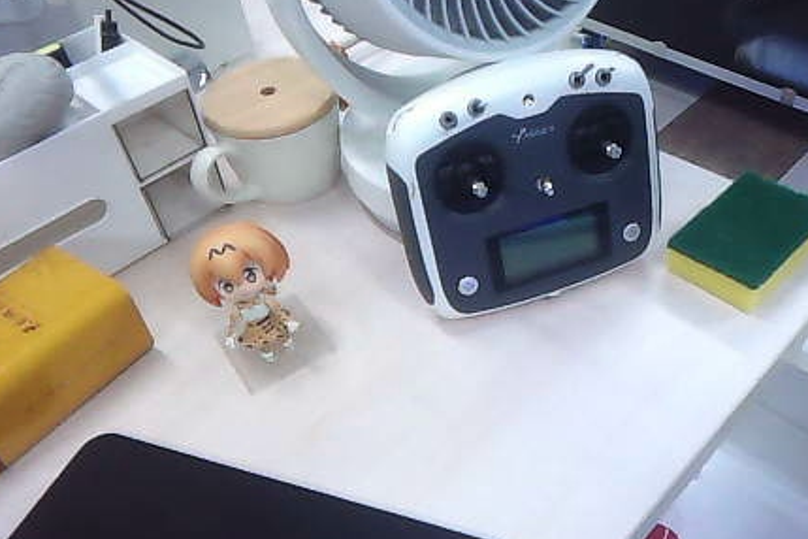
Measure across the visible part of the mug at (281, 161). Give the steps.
Actual size: about 11.3 cm
Opposite edges: (192, 183), (338, 148)
Apparent size = sqrt((338 - 192)^2 + (183 - 148)^2) = 150 px
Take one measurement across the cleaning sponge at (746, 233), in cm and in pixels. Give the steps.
Actual size: about 7.5 cm
Opposite edges: (714, 201), (787, 274)
Apparent size = sqrt((787 - 714)^2 + (274 - 201)^2) = 103 px
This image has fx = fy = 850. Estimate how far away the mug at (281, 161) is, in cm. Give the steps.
Depth = focal length * actual size / apparent size = 850 * 11.3 / 150 = 64.0 cm
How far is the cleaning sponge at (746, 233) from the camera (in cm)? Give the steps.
Depth = focal length * actual size / apparent size = 850 * 7.5 / 103 = 61.9 cm
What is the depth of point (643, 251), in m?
0.591
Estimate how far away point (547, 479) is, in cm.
49.0
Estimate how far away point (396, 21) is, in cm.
49.3
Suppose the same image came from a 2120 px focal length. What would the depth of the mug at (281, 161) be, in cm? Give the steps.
Depth = focal length * actual size / apparent size = 2120 * 11.3 / 150 = 159.7 cm
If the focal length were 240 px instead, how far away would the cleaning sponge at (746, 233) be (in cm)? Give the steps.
Depth = focal length * actual size / apparent size = 240 * 7.5 / 103 = 17.5 cm
